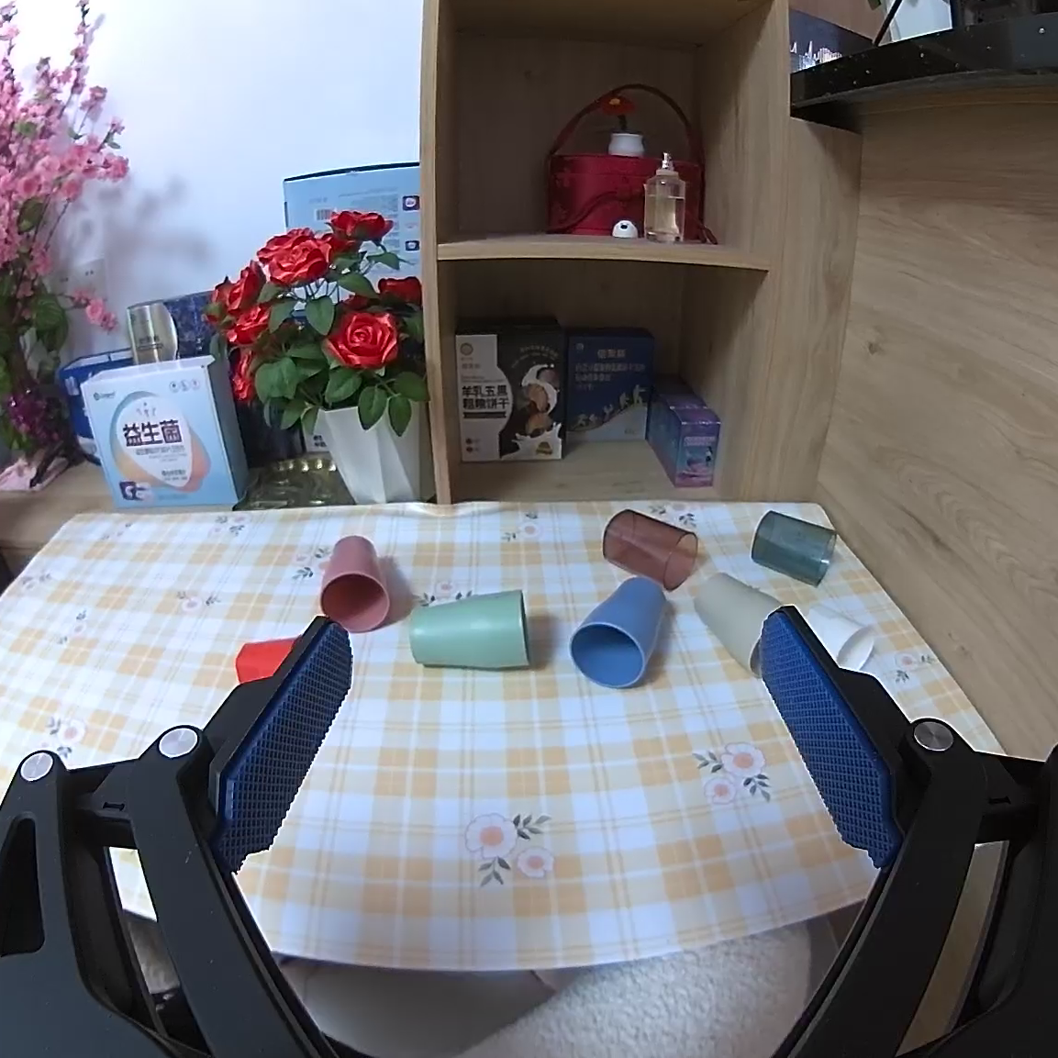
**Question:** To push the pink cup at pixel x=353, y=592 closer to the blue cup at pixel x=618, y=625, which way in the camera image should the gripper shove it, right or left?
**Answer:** right

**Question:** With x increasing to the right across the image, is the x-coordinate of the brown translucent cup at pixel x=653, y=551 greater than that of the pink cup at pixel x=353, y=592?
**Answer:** yes

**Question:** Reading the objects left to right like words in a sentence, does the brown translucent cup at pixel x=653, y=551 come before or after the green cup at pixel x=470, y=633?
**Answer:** after

